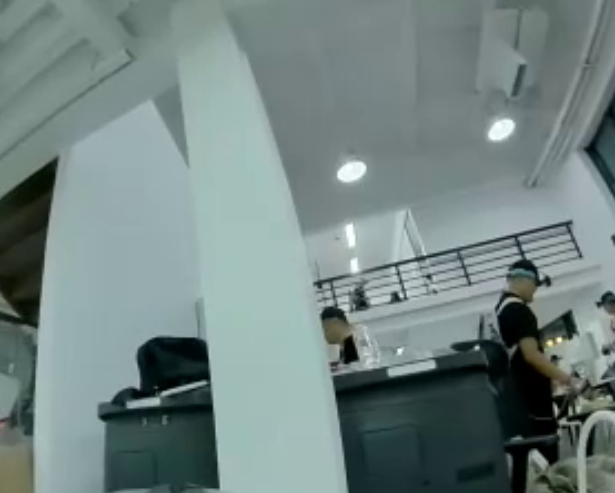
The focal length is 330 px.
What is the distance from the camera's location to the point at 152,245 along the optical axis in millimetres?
1961

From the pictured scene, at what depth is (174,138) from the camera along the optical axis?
303.6cm

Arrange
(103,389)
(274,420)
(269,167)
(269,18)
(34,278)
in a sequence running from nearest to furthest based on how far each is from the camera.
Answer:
(274,420), (269,167), (103,389), (269,18), (34,278)

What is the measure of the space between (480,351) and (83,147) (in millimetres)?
1939

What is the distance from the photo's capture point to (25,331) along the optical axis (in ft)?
4.992

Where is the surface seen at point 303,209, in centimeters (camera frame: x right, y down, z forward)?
(-6.7, -64.6, 615.7)

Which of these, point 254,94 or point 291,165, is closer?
point 254,94

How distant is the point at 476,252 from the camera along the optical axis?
6206 millimetres

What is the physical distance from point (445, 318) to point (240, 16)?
18.282 ft

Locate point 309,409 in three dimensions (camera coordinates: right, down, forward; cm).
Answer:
(1.6, 26.6, 52.6)

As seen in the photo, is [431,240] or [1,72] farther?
[431,240]

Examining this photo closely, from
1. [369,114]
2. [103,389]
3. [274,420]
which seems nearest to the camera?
[274,420]

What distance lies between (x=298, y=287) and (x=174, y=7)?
1.412 meters

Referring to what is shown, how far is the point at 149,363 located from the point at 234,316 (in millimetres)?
566

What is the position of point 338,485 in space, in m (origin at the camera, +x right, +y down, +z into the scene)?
(0.077, 0.380, 0.483)

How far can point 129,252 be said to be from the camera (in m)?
1.677

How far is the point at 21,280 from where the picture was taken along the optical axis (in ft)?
6.373

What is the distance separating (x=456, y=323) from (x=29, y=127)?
6136 millimetres

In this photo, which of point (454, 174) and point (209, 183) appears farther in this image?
point (454, 174)

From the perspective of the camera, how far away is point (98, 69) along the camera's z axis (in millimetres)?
1214

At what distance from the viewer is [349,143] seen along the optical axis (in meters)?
5.105

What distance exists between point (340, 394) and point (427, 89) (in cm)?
459.2

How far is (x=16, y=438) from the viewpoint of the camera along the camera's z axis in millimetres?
960
